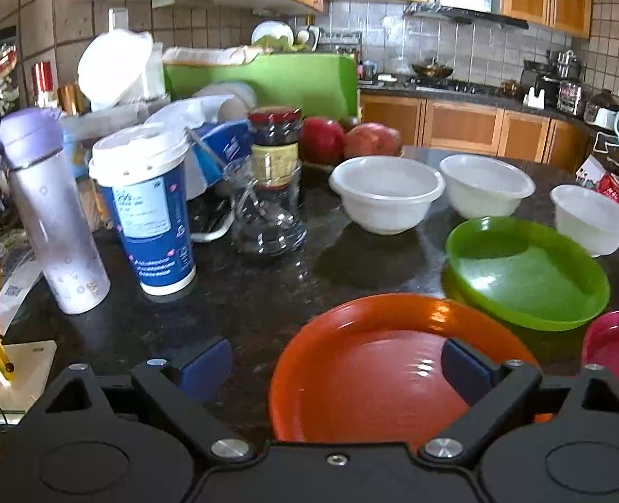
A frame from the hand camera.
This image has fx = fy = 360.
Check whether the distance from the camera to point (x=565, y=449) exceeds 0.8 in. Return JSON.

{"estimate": true}

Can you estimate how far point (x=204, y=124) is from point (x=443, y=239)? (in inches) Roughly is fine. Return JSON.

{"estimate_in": 13}

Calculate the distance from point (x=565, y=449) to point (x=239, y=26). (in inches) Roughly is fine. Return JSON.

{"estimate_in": 81}

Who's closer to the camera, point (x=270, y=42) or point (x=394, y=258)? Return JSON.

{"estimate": "point (x=394, y=258)"}

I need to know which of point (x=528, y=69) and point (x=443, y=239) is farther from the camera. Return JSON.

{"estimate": "point (x=528, y=69)"}

